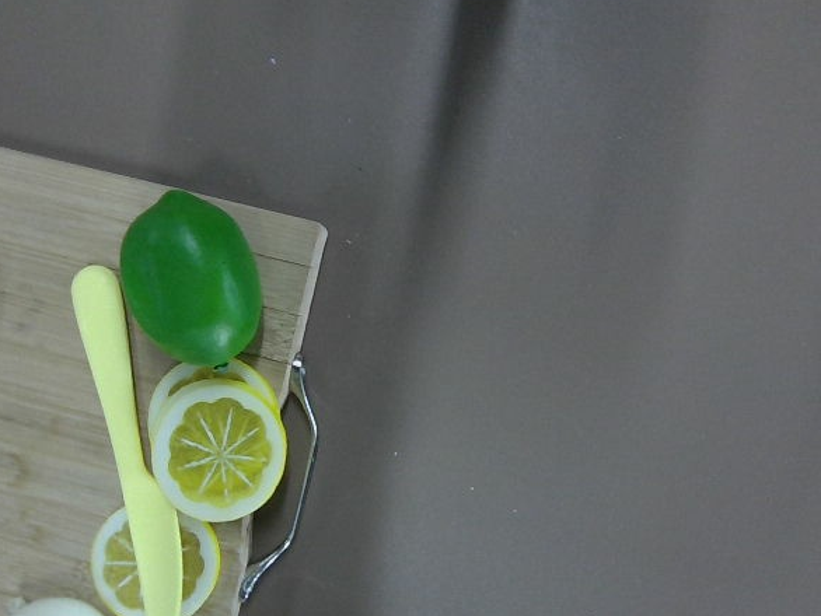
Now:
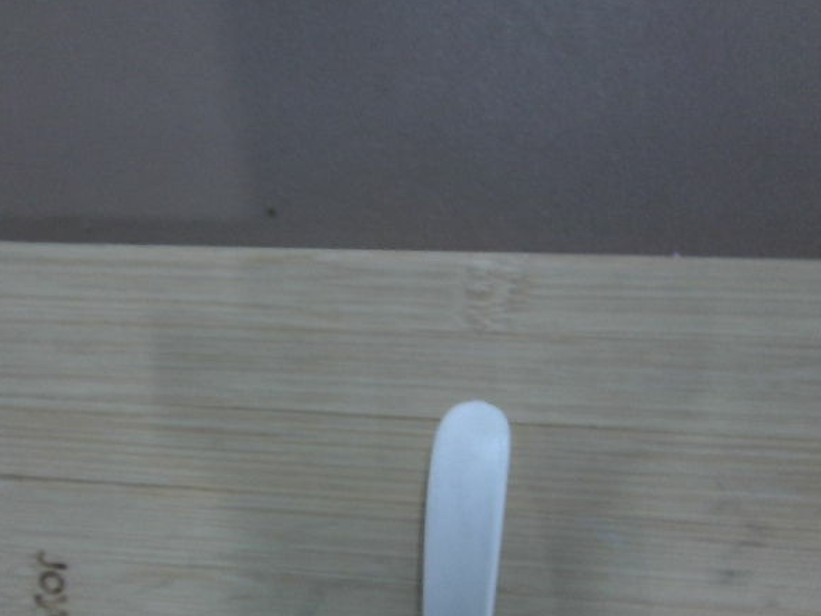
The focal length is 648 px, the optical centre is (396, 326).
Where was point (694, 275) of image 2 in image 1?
[28, 162]
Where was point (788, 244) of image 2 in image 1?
[107, 165]
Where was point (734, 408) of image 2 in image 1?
[36, 234]
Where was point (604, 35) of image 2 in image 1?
[35, 39]
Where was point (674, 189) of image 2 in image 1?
[56, 125]
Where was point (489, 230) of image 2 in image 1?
out of view
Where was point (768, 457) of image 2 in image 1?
[48, 264]
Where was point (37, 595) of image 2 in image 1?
out of view
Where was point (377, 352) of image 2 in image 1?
out of view
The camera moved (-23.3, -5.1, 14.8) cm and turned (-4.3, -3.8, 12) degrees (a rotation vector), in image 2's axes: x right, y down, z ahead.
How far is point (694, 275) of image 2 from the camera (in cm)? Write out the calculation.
In image 1: (28, 162)
Lens distortion: small
Without the rotation = (28, 162) rotated by (4.3, 3.8, -12) degrees = (47, 191)
Disparity in x = 47 - 694 = -647 px
Pixels from centre = 47 - 396 = -349 px
Depth = (focal length * move right - pixels from centre * move ahead) / disparity = (648 * (-23.3) - (-349) * 14.8) / (-647) = (-15098.4 - (-5165.2)) / (-647) = -9933.2 / (-647) = 15.4 cm
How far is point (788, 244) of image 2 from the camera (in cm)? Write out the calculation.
In image 1: (107, 165)
Lens distortion: small
Without the rotation = (107, 165) rotated by (4.3, 3.8, -12) degrees = (121, 177)
Disparity in x = 121 - 788 = -667 px
Pixels from centre = 121 - 396 = -275 px
Depth = (focal length * move right - pixels from centre * move ahead) / disparity = (648 * (-23.3) - (-275) * 14.8) / (-667) = (-15098.4 - (-4070)) / (-667) = -11028.4 / (-667) = 16.5 cm
